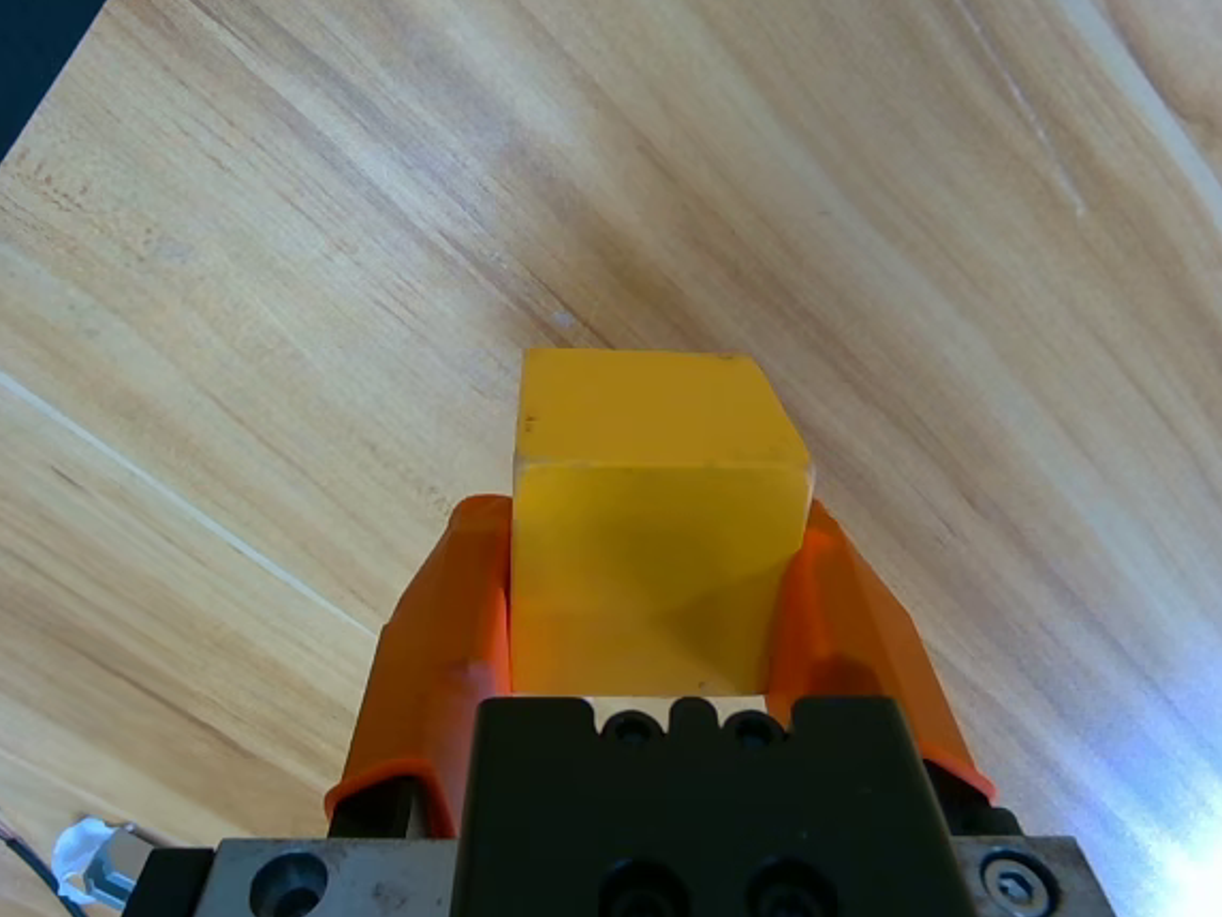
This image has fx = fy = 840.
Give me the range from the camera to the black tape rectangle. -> 157 millimeters
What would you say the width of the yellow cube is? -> 41 millimeters
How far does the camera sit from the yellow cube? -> 113 millimeters
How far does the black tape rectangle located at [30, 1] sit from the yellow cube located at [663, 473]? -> 153 millimeters
